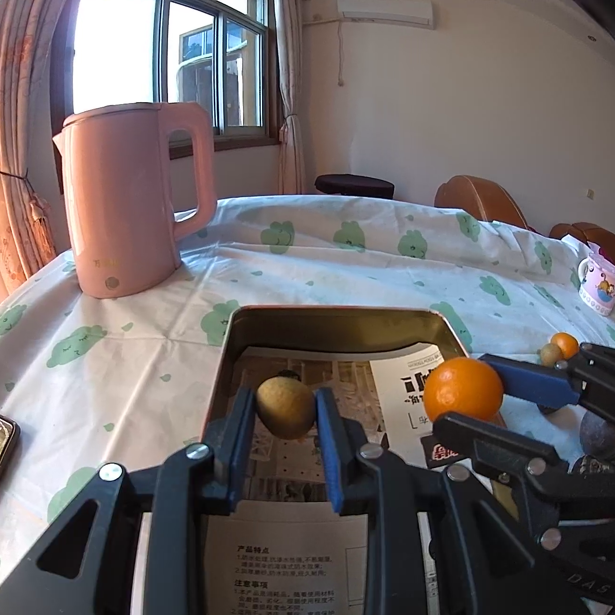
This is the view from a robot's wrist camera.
> The yellowish fruit at pixel (285, 408): how wide? (in meters) Number only.
0.028
> The yellowish fruit at pixel (285, 408) is how far from the camera? (in meters) Number only.
0.107
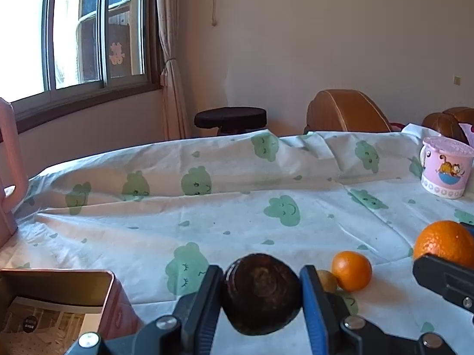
> The dark brown round fruit at pixel (262, 292): how wide? (in meters) Number only.
0.034
> The lid at pixel (450, 147) is how far from the camera? (in meters) Number only.
0.352
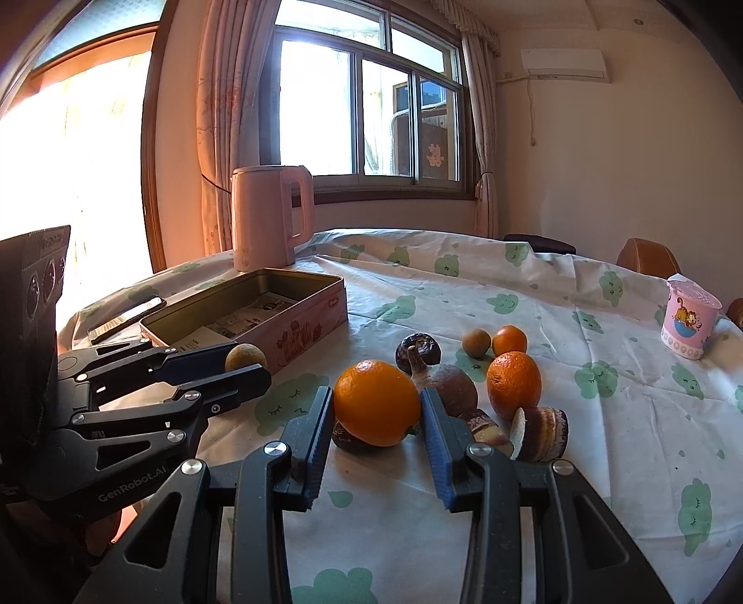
> The small brown fruit at pixel (476, 343): how wide? (in meters) Number only.
0.026
> The small brown fruit at pixel (476, 343) is how far from the camera? (in meters) Number only.
0.243
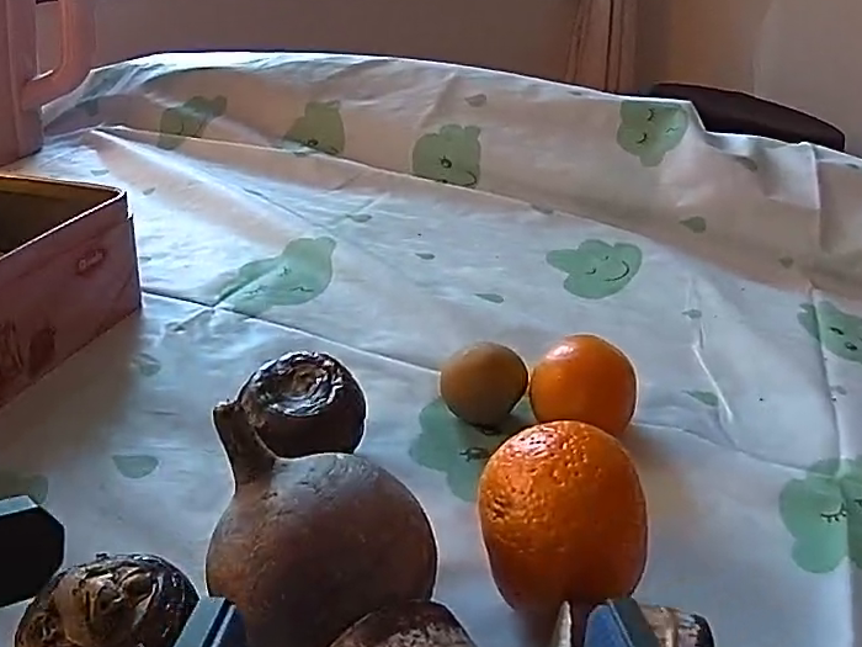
> The greenish fruit at pixel (483, 383): how wide? (in meters) Number only.
0.025
> The greenish fruit at pixel (483, 383) is how far from the camera? (in meters) Number only.
0.231
